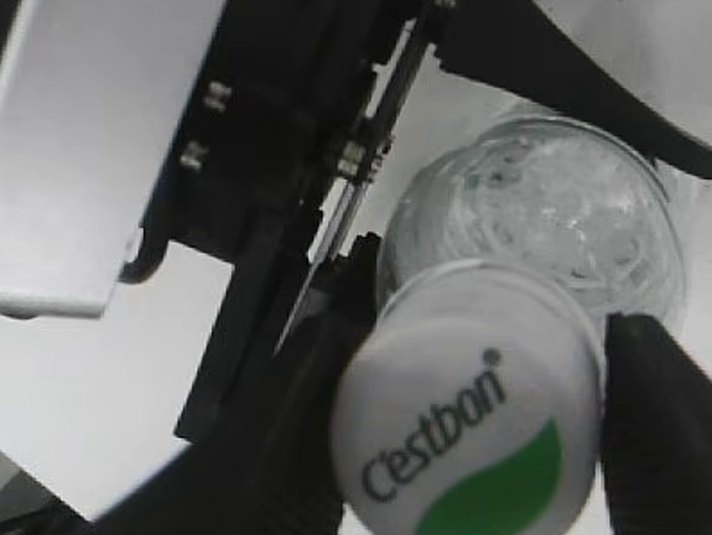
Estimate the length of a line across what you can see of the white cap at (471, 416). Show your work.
Physical size ≈ 2.7 cm
Opposite edges: (340, 390), (597, 441)
Apparent size = √((597 - 340)² + (441 - 390)²) = 262 px
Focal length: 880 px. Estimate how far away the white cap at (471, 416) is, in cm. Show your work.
Distance = focal length × physical size / apparent size = 880 × 2.7 / 262 = 9.1 cm
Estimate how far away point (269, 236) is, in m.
0.170
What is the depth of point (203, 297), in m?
0.292
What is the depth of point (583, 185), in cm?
15.6
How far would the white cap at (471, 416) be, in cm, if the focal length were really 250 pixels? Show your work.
Distance = focal length × physical size / apparent size = 250 × 2.7 / 262 = 2.6 cm
